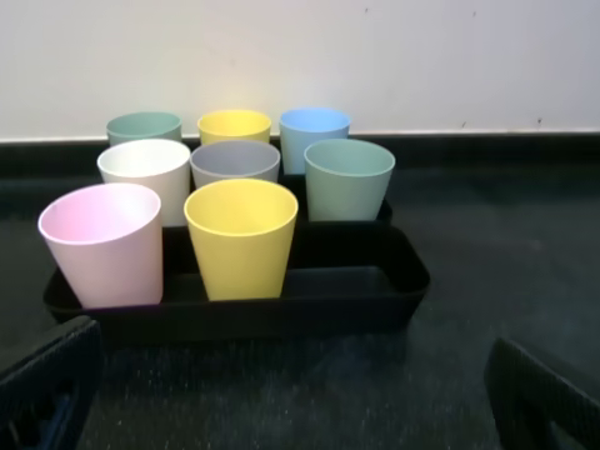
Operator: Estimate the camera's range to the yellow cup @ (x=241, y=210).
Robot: Roughly 31.0 centimeters
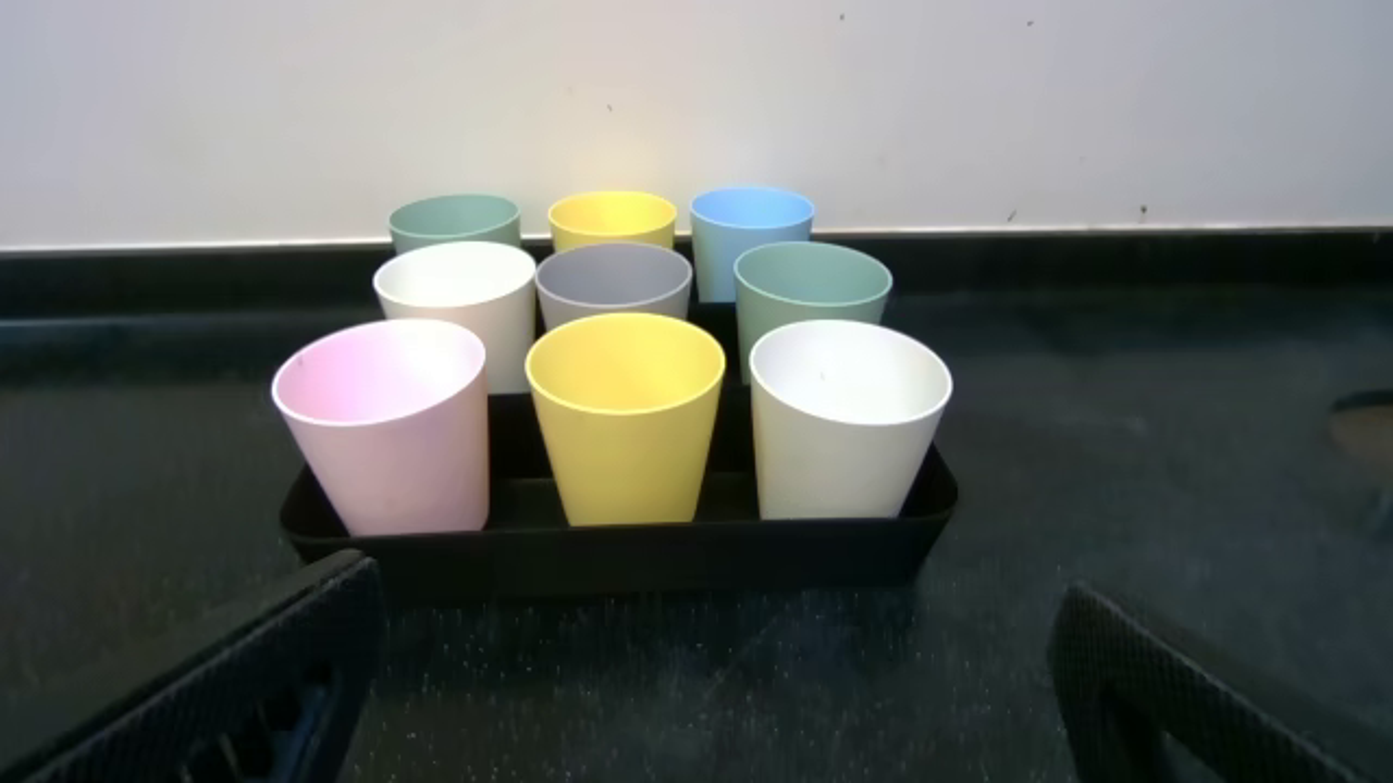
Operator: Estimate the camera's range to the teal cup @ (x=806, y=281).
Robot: Roughly 36.1 centimeters
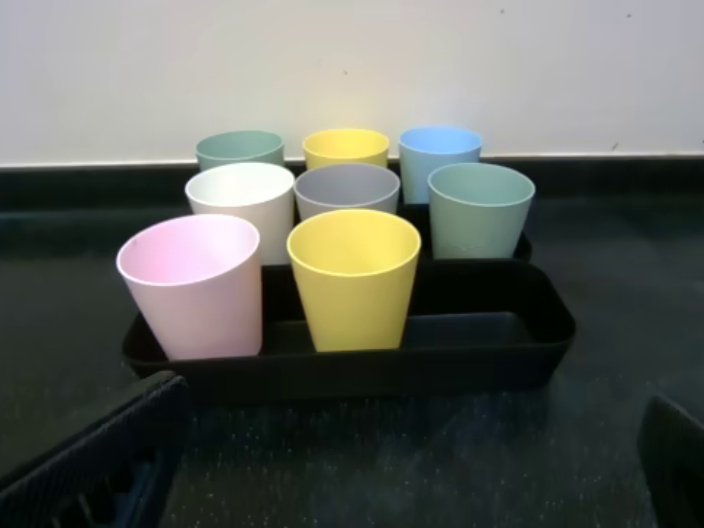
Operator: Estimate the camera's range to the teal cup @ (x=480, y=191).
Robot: Roughly 36.1 centimeters
